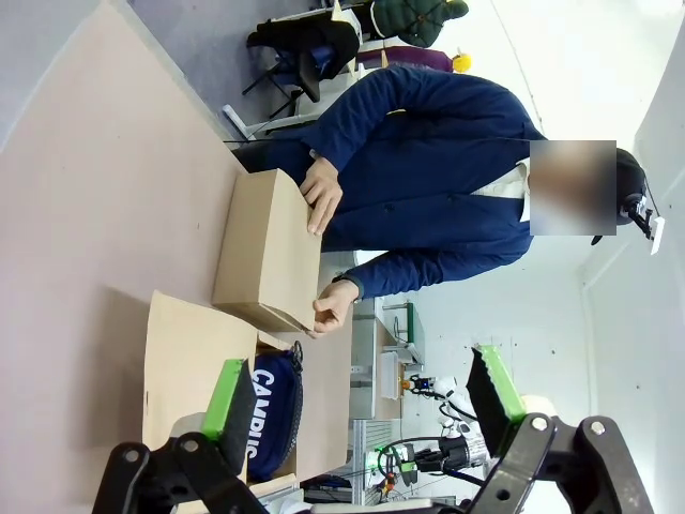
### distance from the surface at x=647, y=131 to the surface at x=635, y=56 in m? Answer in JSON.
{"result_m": 0.6}

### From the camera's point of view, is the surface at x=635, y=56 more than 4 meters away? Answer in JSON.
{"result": false}

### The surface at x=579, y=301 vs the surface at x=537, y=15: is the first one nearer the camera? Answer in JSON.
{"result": false}

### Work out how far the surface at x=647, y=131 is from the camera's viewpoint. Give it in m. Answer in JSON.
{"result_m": 2.1}

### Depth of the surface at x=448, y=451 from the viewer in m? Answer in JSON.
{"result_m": 0.9}

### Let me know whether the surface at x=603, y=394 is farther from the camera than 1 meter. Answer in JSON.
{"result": true}

